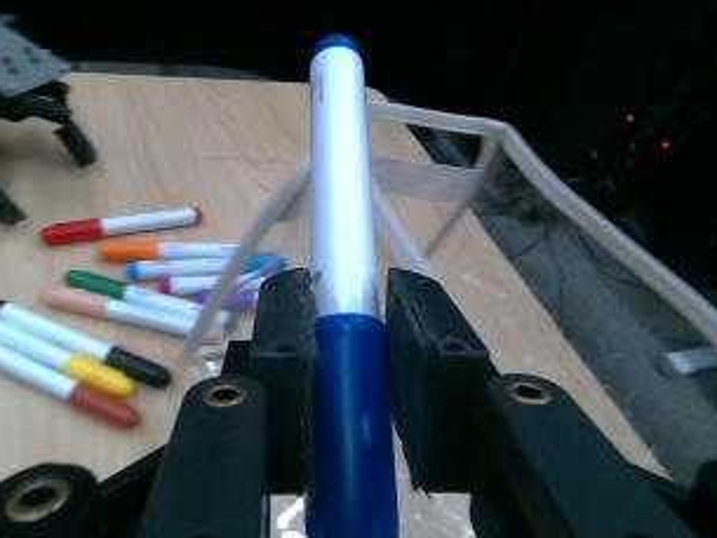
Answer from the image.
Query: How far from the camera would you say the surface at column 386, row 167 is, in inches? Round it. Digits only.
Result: 14
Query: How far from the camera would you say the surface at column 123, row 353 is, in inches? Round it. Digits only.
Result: 13
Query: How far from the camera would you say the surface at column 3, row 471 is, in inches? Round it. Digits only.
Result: 11
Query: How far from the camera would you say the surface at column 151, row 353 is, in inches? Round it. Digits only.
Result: 14
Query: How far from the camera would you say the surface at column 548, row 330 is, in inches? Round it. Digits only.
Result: 21
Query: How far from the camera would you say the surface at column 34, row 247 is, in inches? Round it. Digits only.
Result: 15
